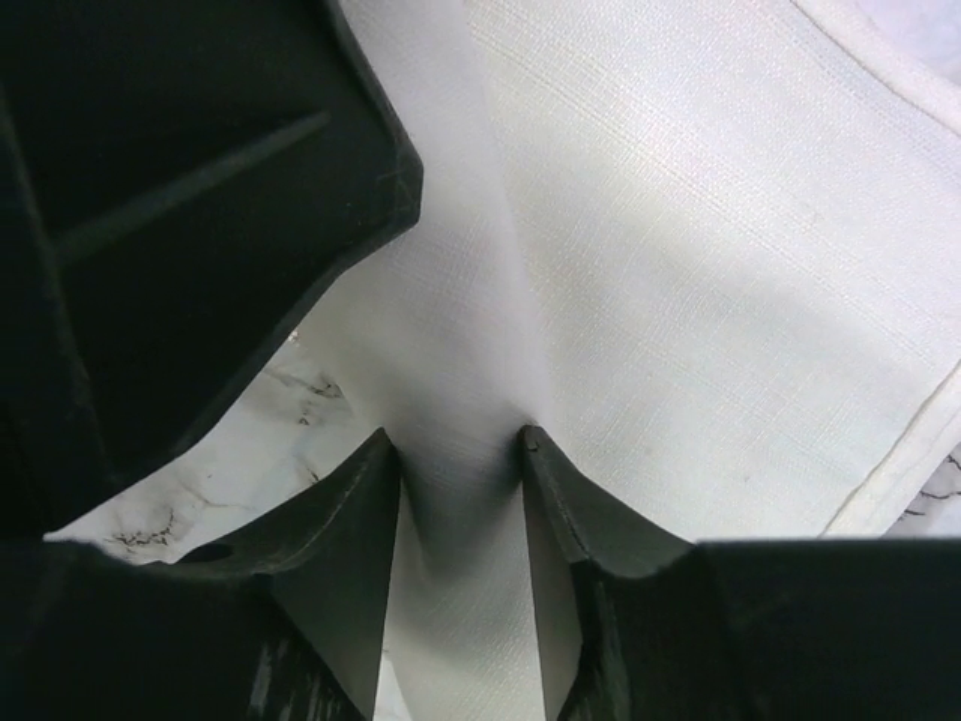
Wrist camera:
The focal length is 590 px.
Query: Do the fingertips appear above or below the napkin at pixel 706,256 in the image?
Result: below
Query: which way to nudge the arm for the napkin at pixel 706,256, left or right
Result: right
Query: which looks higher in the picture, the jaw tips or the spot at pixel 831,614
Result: the jaw tips
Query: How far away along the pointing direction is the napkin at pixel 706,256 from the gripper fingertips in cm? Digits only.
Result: 3.5
